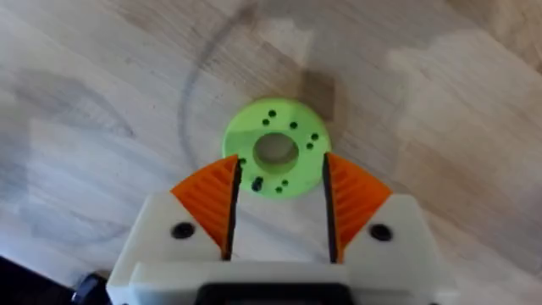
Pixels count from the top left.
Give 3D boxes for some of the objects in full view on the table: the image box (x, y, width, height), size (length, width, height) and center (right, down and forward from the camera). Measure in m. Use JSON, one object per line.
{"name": "green plastic ring", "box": [223, 98, 108, 101], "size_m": [0.083, 0.081, 0.023], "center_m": [0.004, -0.005, 0.255]}

